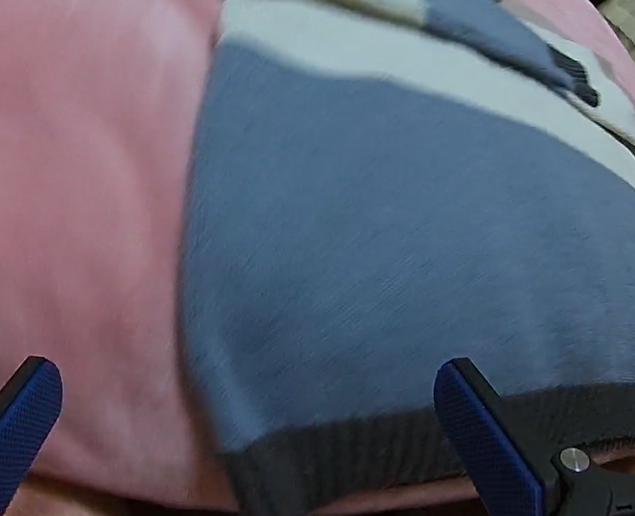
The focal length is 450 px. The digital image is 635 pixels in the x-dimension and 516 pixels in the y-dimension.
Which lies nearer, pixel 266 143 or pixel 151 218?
pixel 151 218

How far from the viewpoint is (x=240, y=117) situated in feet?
0.60

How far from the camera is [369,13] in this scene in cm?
27.8

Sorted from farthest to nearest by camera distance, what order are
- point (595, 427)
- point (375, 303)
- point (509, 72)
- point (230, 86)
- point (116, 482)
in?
point (509, 72), point (595, 427), point (230, 86), point (375, 303), point (116, 482)

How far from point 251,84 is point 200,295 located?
0.346 feet

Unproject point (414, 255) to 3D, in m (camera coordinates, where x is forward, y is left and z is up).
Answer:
(0.182, -0.040, 0.001)

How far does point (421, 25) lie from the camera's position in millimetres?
291

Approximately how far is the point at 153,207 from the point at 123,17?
0.13m

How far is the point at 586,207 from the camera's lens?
254 mm

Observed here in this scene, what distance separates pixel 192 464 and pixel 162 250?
0.251 feet

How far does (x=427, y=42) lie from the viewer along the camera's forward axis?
28.6 cm

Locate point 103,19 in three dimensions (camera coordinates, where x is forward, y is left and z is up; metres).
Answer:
(0.196, 0.112, 0.130)

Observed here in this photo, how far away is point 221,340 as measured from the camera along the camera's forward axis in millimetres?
145

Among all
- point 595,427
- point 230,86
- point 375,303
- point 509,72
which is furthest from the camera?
point 509,72

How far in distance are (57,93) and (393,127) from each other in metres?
0.16

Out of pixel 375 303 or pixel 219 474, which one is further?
pixel 375 303

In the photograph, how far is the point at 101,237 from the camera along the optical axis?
14.3cm

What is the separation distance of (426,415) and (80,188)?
0.527ft

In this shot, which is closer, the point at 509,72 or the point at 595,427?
the point at 595,427

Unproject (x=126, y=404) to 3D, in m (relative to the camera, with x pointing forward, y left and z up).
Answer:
(0.132, 0.061, -0.049)

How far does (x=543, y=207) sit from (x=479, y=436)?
0.18 metres

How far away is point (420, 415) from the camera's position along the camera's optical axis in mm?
168

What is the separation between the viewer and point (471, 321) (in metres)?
0.18
